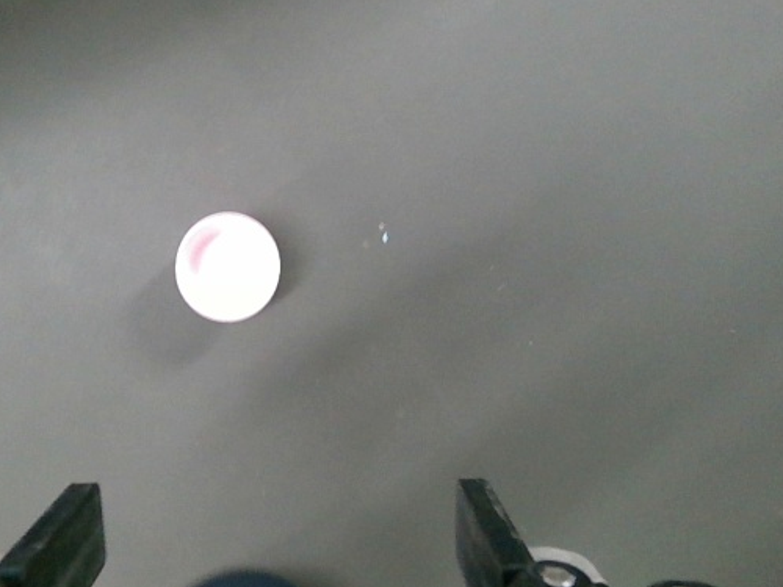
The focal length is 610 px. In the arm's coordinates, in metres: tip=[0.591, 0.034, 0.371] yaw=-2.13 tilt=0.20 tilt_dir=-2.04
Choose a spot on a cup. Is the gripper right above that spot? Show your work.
Cup: pixel (227, 266)
Spot straight below the gripper: (223, 335)
Error right in the picture ≈ 0.003 m
Error up in the picture ≈ 0.061 m
Picture right, in the arm's axes = (cos(yaw), sin(yaw)) = (cos(-2.13), sin(-2.13)) = (-0.531, -0.848)
Picture up, in the arm's axes = (-sin(yaw), cos(yaw)) = (0.848, -0.531)
Move = error right * picture right + error up * picture up = 0.003 * (-0.531, -0.848) + 0.061 * (0.848, -0.531) = (0.050, -0.035) m
Target = tip + move = (0.591, 0.034) + (0.050, -0.035) = (0.641, -0.001) m
Length of the move = sqrt(0.050^2 + (-0.035)^2) = 0.061 m
Lined up (within 0.02 m)? 0.061 >= 0.02, so no
